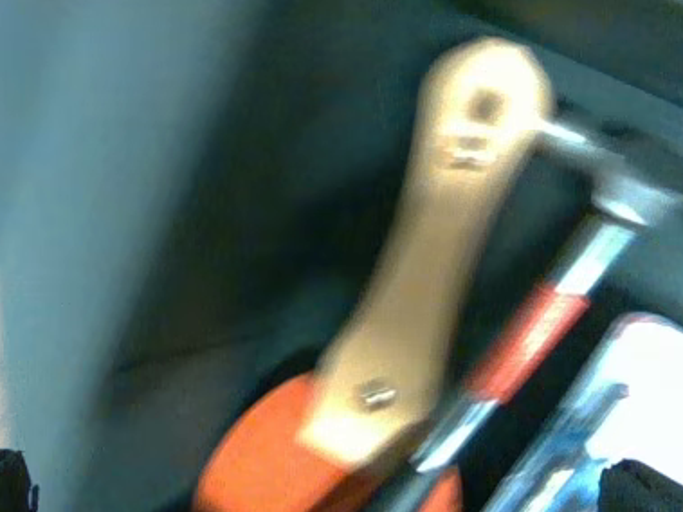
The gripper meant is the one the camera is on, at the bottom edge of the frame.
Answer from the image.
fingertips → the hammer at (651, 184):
10.8 cm
